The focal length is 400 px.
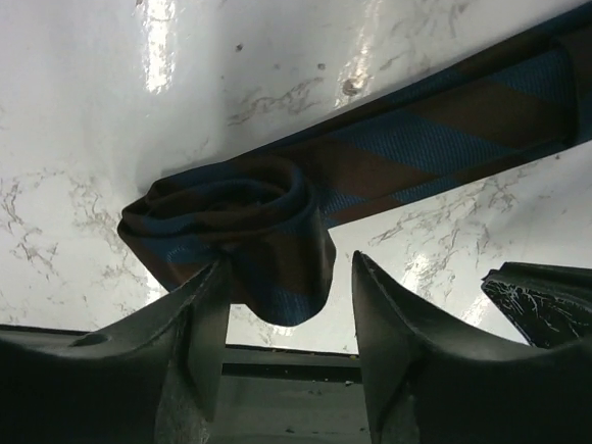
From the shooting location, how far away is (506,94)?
5.79 inches

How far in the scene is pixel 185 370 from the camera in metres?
0.09

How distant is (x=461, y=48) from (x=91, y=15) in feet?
0.44

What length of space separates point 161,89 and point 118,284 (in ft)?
0.36

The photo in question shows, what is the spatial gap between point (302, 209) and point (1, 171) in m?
0.13

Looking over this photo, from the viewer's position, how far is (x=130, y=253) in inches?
7.71

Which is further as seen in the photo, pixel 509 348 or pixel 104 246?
pixel 104 246

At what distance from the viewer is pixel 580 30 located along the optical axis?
13.9cm

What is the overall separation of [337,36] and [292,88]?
0.03 m

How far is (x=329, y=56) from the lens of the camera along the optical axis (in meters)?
0.15

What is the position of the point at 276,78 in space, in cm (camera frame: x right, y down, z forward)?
(-0.8, -5.4, 15.0)

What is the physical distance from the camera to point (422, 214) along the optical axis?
195mm

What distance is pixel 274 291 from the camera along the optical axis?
0.461ft

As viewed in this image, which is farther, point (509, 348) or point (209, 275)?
point (209, 275)

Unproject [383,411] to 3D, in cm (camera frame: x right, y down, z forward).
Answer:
(2.1, 4.6, 9.8)

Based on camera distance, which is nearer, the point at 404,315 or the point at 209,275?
the point at 404,315

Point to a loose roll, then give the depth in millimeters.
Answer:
[231,214], 135 millimeters

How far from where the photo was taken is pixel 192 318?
3.66 inches
